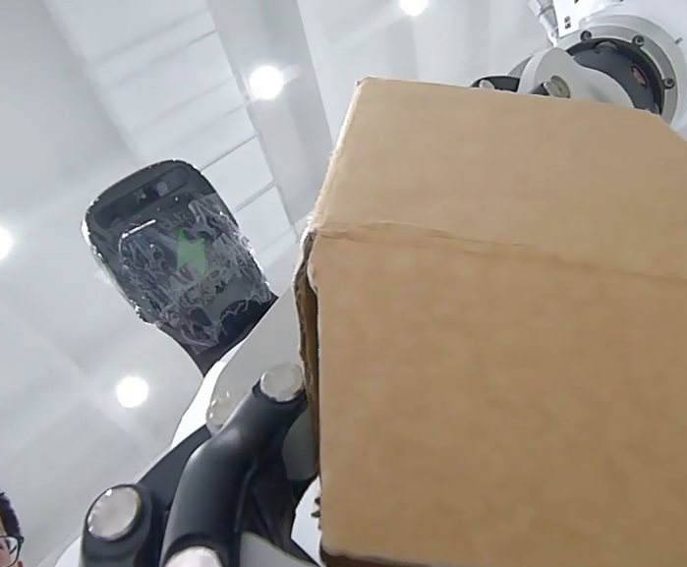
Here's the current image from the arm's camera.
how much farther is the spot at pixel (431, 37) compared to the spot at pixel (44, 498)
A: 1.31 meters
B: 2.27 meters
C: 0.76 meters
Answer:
C: 0.76 meters
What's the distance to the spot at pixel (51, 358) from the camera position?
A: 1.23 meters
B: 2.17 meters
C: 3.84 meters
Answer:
C: 3.84 meters
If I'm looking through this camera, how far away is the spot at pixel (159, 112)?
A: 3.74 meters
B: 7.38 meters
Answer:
A: 3.74 meters
